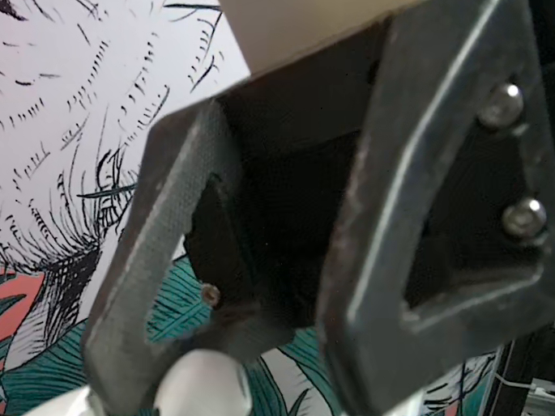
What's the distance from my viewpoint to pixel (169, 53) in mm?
687 millimetres
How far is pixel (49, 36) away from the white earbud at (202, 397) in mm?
687 millimetres
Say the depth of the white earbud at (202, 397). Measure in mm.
97 millimetres
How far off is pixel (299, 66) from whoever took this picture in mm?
138 millimetres
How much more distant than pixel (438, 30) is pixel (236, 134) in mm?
40 millimetres
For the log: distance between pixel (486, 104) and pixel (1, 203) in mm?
699 millimetres
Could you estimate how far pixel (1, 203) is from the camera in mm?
683 millimetres
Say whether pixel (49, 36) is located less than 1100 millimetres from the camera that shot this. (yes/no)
Yes
